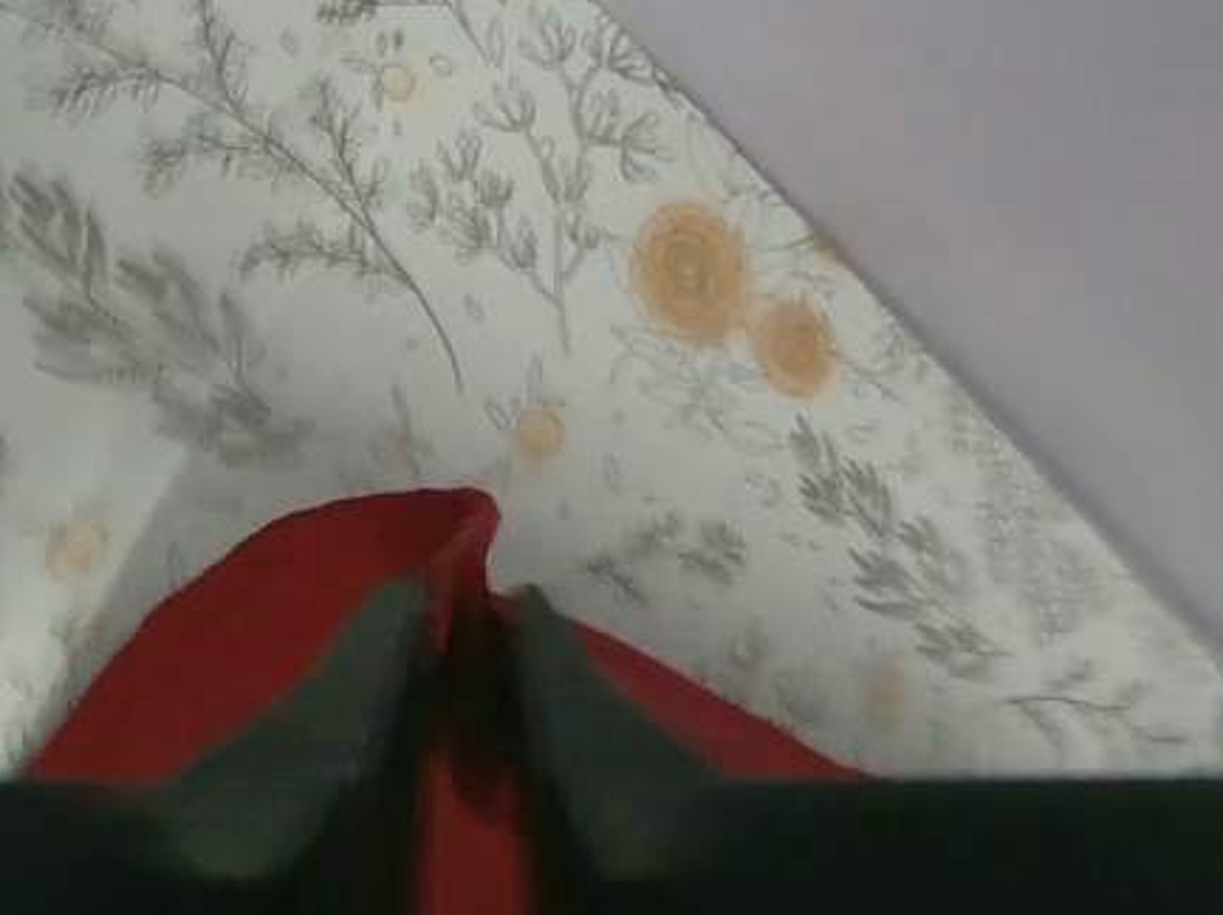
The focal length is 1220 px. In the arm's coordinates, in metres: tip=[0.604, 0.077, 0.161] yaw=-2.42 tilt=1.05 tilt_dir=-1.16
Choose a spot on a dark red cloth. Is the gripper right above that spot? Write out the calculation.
Dark red cloth: pixel (230, 642)
Going straight down, the gripper lands at: (185, 582)
Gap right in the image ≈ 0.008 m
Gap up in the image ≈ -0.012 m
Image right, in the arm's axes = (cos(yaw), sin(yaw)) = (cos(-2.42), sin(-2.42)) = (-0.751, -0.661)
Image up, in the arm's axes = (-sin(yaw), cos(yaw)) = (0.661, -0.751)
Move = gap right * image right + gap up * image up = 0.008 * (-0.751, -0.661) + (-0.012) * (0.661, -0.751) = (-0.014, 0.004) m
Goal = tip + move = (0.604, 0.077) + (-0.014, 0.004) = (0.590, 0.081) m
Length of the move = sqrt((-0.014)^2 + 0.004^2) = 0.015 m
Lined up (within 0.02 m)? 0.015 < 0.02, so yes
